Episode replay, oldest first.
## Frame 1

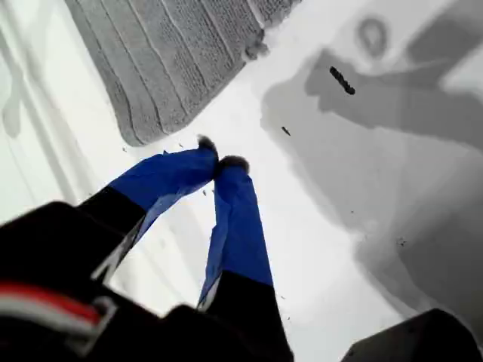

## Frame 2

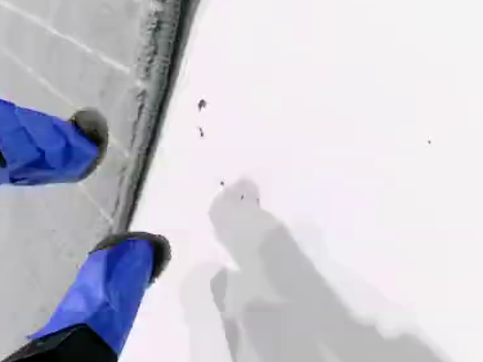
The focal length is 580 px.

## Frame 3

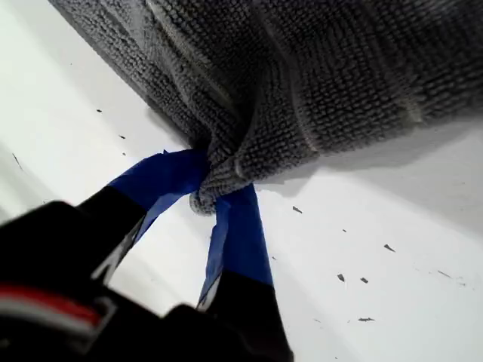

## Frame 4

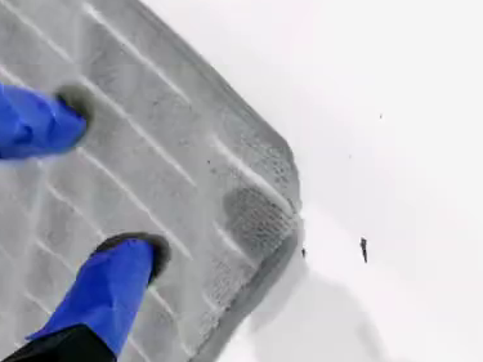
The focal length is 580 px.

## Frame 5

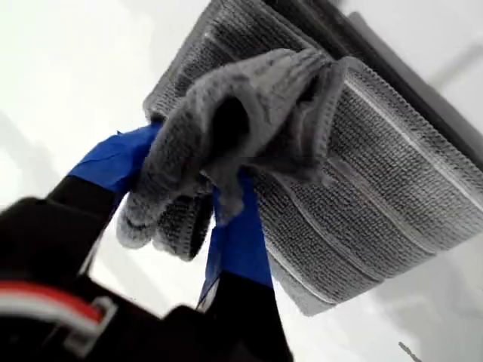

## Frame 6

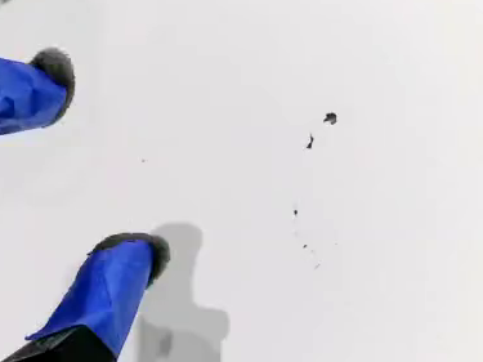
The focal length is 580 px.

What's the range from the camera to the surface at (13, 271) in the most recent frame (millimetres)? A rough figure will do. The camera is 202 mm from the surface at (13, 271) in the most recent frame.
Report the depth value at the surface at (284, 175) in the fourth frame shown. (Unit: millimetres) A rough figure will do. Its depth is about 208 mm.
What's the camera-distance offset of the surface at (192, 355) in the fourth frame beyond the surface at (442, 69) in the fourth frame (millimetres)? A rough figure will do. Depth difference is 43 mm.
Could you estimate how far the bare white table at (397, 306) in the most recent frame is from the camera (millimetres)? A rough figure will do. About 134 mm.
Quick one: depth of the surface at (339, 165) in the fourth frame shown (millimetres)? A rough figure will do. Approximately 203 mm.
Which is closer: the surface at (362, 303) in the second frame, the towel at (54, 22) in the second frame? The surface at (362, 303) in the second frame is closer.
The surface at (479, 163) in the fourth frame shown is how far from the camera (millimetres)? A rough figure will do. Close to 186 mm.
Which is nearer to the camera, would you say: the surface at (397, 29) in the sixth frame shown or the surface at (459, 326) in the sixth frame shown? Closer: the surface at (459, 326) in the sixth frame shown
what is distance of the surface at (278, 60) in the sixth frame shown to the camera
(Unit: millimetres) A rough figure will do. Maybe 171 mm.
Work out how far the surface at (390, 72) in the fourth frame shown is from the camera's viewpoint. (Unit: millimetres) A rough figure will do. Approximately 194 mm.
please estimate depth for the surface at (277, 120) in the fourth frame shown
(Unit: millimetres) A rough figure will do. I'd estimate 212 mm.
